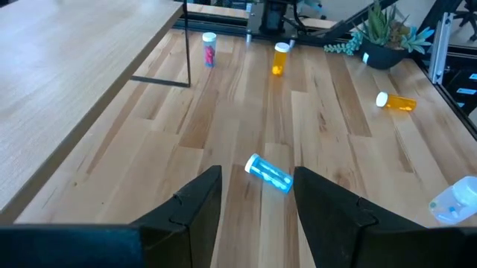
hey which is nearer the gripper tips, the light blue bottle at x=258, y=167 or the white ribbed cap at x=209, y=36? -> light blue bottle
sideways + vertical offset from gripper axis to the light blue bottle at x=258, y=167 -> right 1.4 cm, down 9.2 cm
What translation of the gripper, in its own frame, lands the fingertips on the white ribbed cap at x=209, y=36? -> left 7.1 cm, up 7.7 cm, forward 41.1 cm
